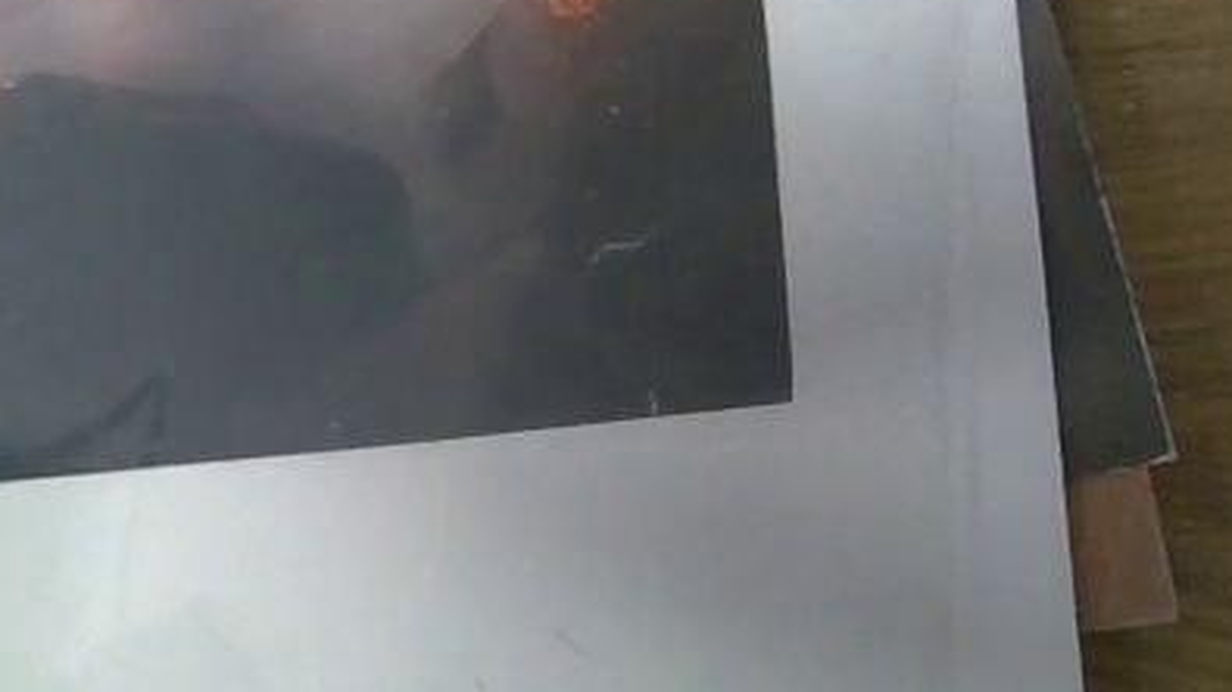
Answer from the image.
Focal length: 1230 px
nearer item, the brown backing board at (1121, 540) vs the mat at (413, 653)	The brown backing board.
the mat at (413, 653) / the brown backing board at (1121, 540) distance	3 in.
